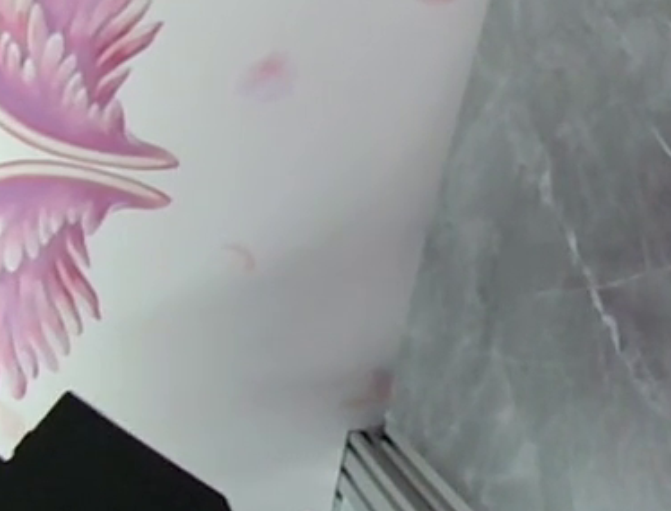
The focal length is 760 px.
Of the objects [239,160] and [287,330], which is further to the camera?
[287,330]

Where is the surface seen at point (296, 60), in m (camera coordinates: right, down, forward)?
(-0.040, -0.178, 0.683)

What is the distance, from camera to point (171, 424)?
0.729 meters

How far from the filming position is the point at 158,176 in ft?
2.220

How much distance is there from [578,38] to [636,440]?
0.287 meters

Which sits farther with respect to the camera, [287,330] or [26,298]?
[287,330]

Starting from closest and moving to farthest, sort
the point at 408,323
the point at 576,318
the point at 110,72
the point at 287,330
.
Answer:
1. the point at 576,318
2. the point at 110,72
3. the point at 408,323
4. the point at 287,330

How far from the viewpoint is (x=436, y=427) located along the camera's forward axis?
608mm

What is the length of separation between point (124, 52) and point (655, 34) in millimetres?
446

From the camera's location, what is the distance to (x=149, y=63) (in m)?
0.652

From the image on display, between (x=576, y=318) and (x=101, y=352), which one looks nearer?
(x=576, y=318)

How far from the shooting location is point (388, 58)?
27.69 inches

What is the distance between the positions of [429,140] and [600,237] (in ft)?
0.993

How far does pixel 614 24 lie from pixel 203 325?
0.452 meters

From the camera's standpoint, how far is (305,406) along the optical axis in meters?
0.759

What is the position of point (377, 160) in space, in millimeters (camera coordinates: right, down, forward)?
(39, -90, 721)

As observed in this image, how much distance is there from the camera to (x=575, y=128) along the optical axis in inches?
19.60

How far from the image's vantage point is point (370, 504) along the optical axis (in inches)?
27.56

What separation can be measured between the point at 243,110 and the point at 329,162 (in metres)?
0.096

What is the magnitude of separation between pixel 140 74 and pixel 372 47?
21.7 centimetres

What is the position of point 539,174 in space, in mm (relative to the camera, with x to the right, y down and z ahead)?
(144, -58, 529)

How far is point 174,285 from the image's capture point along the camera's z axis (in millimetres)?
701

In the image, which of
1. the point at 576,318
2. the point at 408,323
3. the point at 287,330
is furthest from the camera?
the point at 287,330
